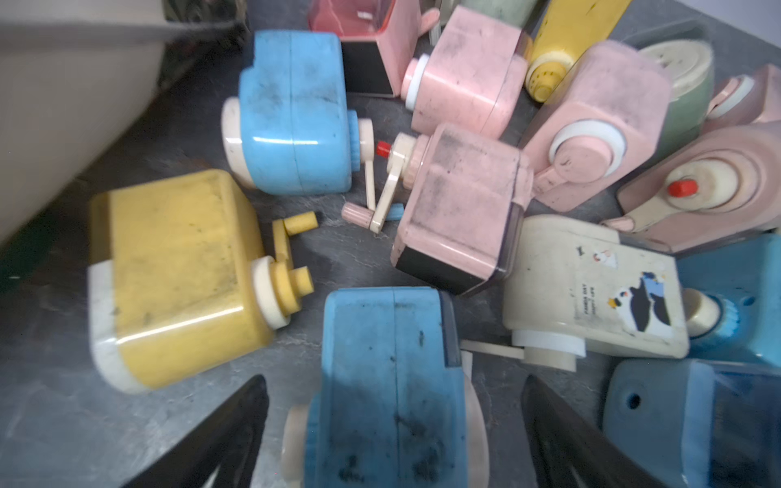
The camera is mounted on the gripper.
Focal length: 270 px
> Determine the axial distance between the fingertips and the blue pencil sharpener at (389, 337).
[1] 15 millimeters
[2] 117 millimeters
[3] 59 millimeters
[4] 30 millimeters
1
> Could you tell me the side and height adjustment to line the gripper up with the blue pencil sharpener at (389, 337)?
Left: 2 millimeters and up: 9 millimeters
